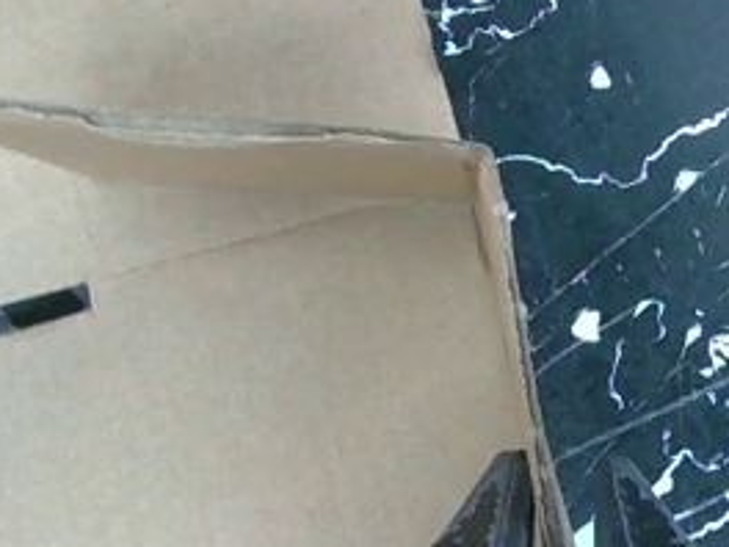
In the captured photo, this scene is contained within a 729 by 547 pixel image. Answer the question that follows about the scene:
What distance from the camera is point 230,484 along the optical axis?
0.174 meters

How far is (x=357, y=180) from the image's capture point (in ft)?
0.563

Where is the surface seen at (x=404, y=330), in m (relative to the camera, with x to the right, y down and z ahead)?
(0.007, 0.009, 0.175)

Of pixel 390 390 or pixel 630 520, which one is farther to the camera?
pixel 390 390

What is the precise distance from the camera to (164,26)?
0.177m

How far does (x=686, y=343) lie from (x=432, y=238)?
6.8 centimetres

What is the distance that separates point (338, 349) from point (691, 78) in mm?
95

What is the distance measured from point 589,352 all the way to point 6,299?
0.338 ft

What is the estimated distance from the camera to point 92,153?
0.566 feet

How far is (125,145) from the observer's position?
17.0cm

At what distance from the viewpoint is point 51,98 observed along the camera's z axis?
0.579 feet

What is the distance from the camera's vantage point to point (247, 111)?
177 millimetres

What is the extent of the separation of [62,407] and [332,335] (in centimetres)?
4.2

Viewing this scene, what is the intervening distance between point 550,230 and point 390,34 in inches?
2.06

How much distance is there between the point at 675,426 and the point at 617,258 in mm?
36

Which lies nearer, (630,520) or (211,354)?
(630,520)

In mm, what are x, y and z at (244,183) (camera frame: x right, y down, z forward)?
(-18, -14, 174)

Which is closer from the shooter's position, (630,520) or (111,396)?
(630,520)

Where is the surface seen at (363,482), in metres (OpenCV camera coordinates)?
(0.000, 0.033, 0.174)

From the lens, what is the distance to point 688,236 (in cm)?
21.3

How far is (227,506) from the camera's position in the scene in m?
0.174
